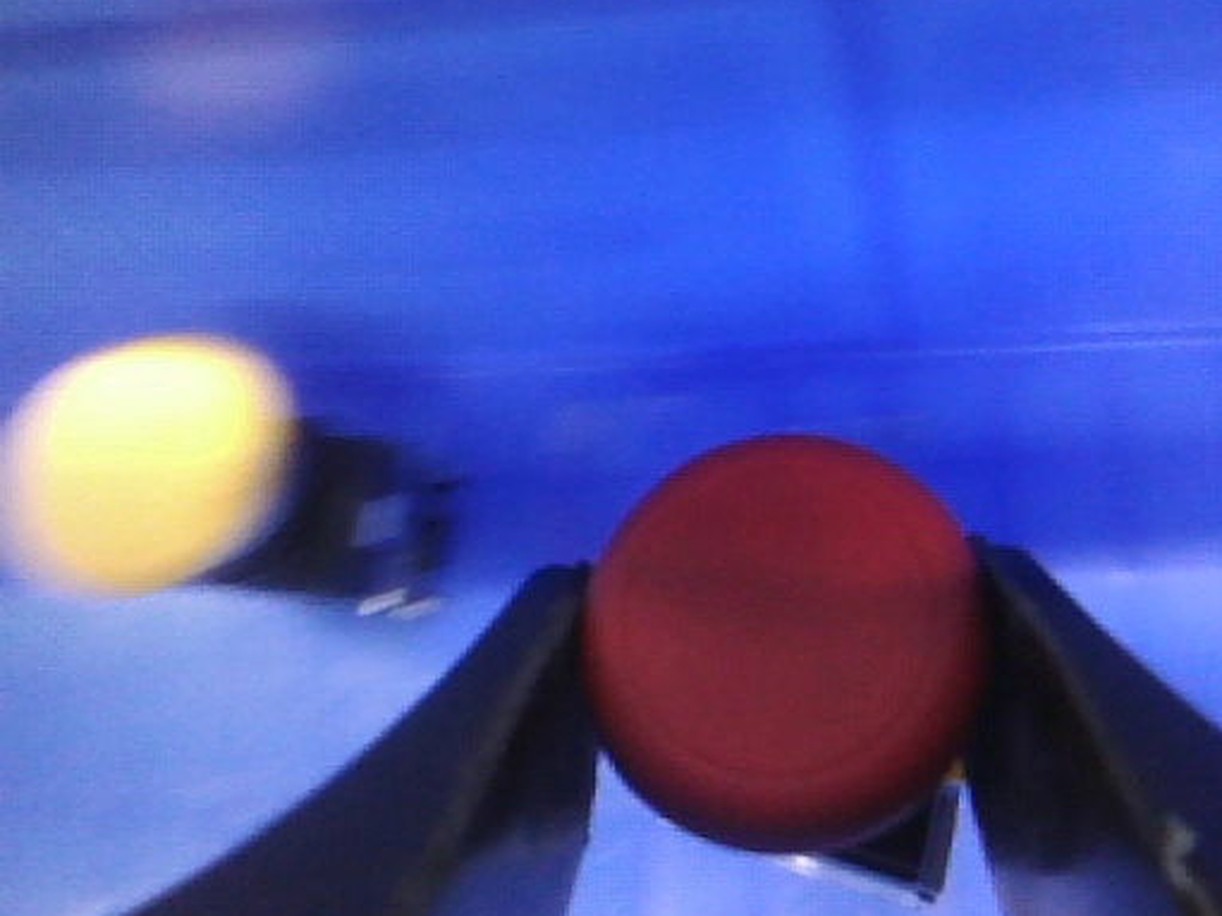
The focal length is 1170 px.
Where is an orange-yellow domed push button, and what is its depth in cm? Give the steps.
Pixel: (151, 446)
Edges: (148, 338), (148, 589)
Size in the image = 589 − 338 = 251 px
Physical size ≈ 3.7 cm
Depth = focal length × physical size ÷ size in the image = 1170 × 3.7 ÷ 251 = 17.2 cm
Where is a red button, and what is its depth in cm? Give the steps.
Pixel: (783, 618)
Edges: (784, 436), (784, 850)
Size in the image = 850 − 436 = 414 px
Physical size ≈ 3.4 cm
Depth = focal length × physical size ÷ size in the image = 1170 × 3.4 ÷ 414 = 9.6 cm
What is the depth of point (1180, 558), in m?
0.216
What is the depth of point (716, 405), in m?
0.240
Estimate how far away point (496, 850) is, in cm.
7.7
